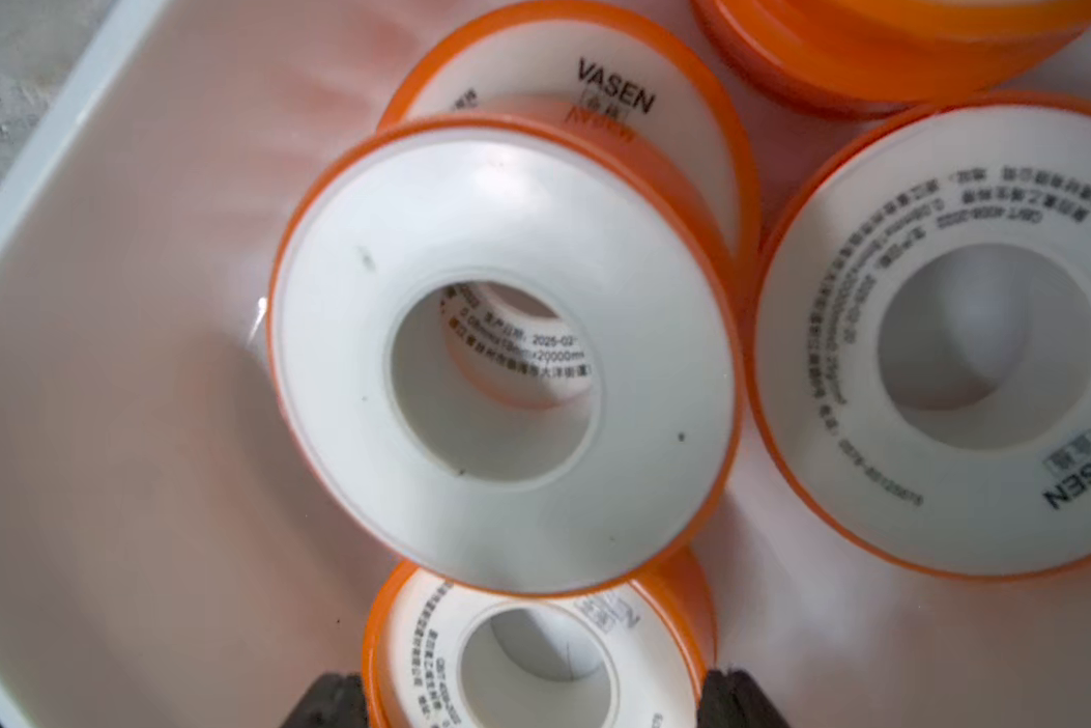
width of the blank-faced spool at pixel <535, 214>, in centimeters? 6.7
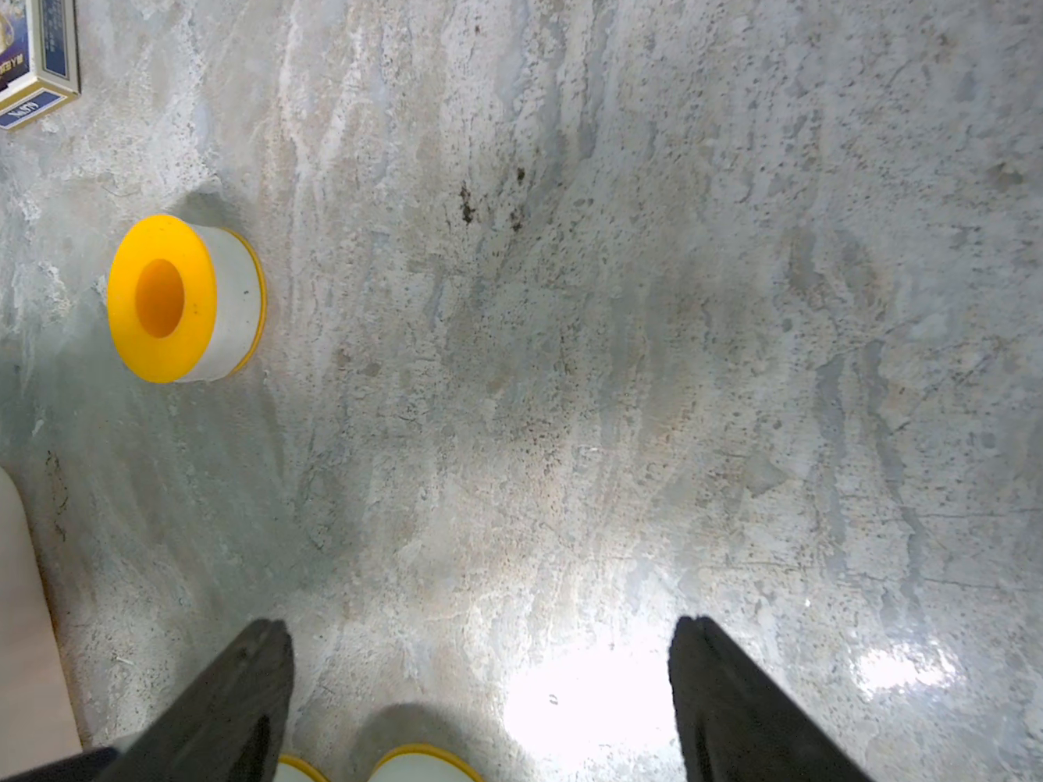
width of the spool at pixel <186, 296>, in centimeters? 6.1
